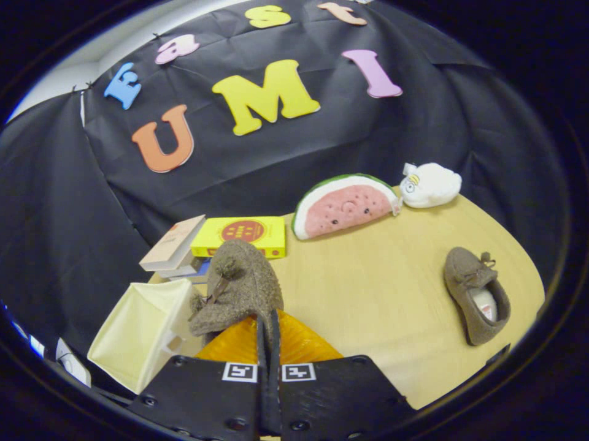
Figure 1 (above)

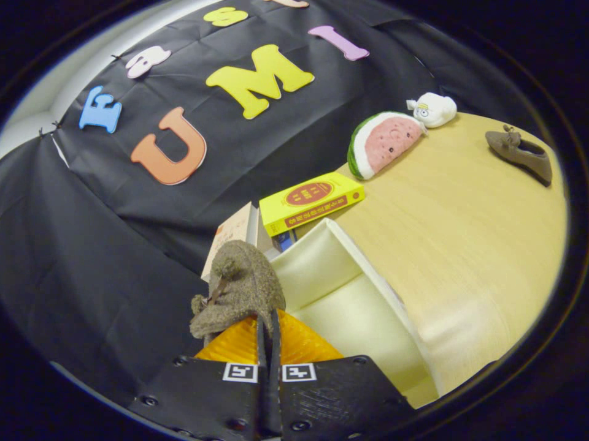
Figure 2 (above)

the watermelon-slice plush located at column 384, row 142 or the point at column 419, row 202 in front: point at column 419, row 202
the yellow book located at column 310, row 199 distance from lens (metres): 0.50
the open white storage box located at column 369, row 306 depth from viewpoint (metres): 0.25
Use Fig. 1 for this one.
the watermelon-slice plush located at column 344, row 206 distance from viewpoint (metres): 0.50
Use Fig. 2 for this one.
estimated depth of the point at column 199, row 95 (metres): 0.57
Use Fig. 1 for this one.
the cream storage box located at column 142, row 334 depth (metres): 0.26
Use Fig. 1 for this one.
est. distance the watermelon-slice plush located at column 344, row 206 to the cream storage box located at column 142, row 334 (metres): 0.62
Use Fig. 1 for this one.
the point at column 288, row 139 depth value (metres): 0.71
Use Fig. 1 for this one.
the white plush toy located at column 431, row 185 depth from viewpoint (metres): 0.45
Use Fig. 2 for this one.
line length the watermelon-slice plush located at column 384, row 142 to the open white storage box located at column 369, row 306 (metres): 0.47
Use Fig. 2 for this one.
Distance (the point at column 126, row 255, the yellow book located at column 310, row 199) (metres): 0.81
